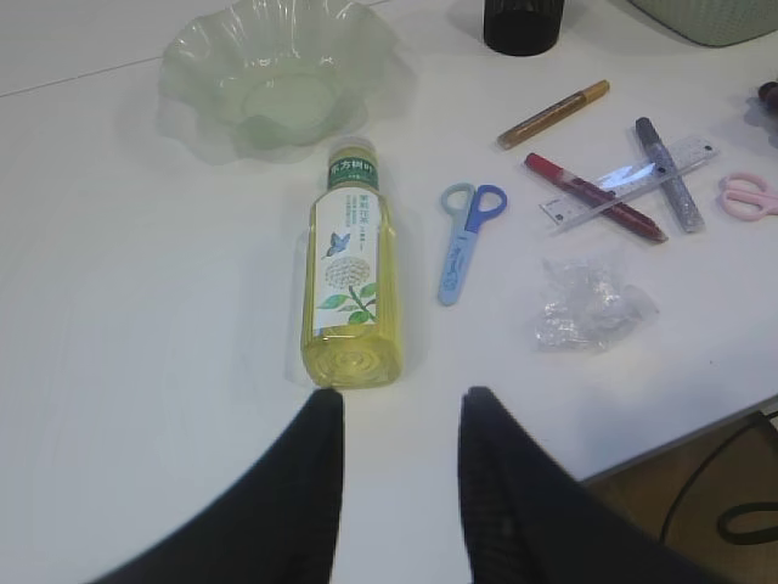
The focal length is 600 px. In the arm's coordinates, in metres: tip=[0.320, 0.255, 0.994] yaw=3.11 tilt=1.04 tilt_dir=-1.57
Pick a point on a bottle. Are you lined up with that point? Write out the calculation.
Bottle: pixel (353, 347)
Going straight down, the gripper lands: below the image
Offset right in the image ≈ -0.035 m
Offset up in the image ≈ 0.138 m
Image right, in the arm's axes = (cos(yaw), sin(yaw)) = (cos(3.11), sin(3.11)) = (-1.000, 0.032)
Image up, in the arm's axes = (-sin(yaw), cos(yaw)) = (-0.032, -1.000)
Move = offset right × image right + offset up × image up = -0.035 × (-1.000, 0.032) + 0.138 × (-0.032, -1.000) = (0.031, -0.139) m
Target = tip + move = (0.320, 0.255) + (0.031, -0.139) = (0.351, 0.116) m
Length of the move = √(0.031² + (-0.139)²) = 0.142 m
Lined up (within 0.02 m)? 0.142 ≥ 0.02, so no
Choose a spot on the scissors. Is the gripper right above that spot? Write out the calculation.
Scissors: pixel (468, 218)
Going straight down, the gripper lands: below the image
Offset right in the image ≈ 0.046 m
Offset up in the image ≈ 0.282 m
Image right, in the arm's axes = (cos(yaw), sin(yaw)) = (cos(3.11), sin(3.11)) = (-1.000, 0.032)
Image up, in the arm's axes = (-sin(yaw), cos(yaw)) = (-0.032, -1.000)
Move = offset right × image right + offset up × image up = 0.046 × (-1.000, 0.032) + 0.282 × (-0.032, -1.000) = (-0.055, -0.281) m
Target = tip + move = (0.320, 0.255) + (-0.055, -0.281) = (0.265, -0.026) m
Length of the move = √((-0.055)² + (-0.281)²) = 0.286 m
Lined up (within 0.02 m)? 0.286 ≥ 0.02, so no
